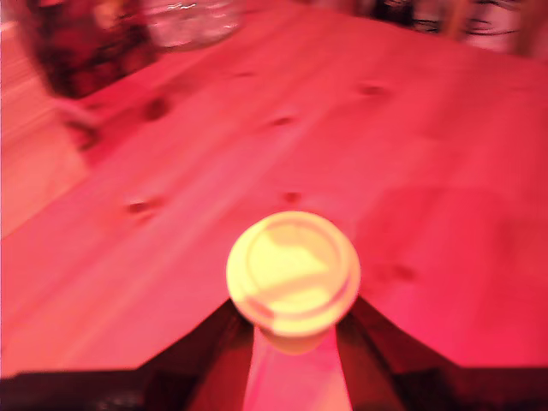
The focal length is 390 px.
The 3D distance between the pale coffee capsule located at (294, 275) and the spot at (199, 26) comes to 482 millimeters.
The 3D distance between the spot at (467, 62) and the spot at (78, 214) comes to 440 millimeters.
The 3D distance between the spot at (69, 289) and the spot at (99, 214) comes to 68 millimeters.
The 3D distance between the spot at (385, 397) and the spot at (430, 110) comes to 369 millimeters.
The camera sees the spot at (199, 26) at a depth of 496 millimeters.
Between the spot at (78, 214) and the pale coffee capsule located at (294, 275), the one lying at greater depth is the spot at (78, 214).
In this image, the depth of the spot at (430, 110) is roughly 392 millimeters.
